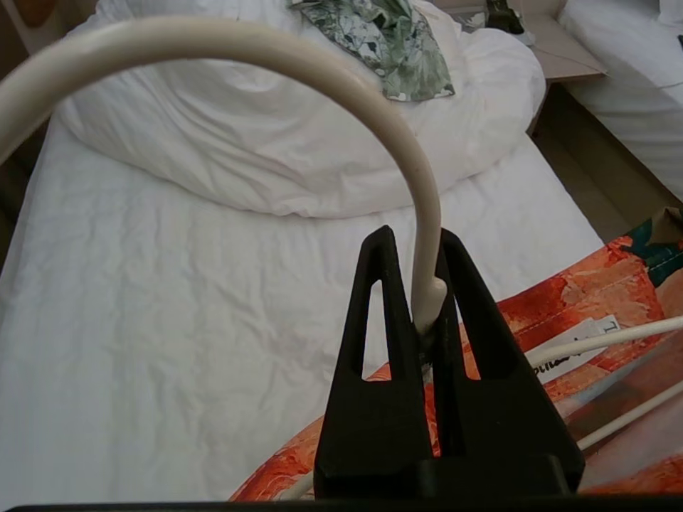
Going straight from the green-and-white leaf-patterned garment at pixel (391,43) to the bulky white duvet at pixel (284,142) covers 268 mm.
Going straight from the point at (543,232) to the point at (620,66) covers 1013 mm.
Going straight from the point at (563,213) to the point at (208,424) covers 834 mm.
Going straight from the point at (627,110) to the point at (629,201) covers 382 mm.
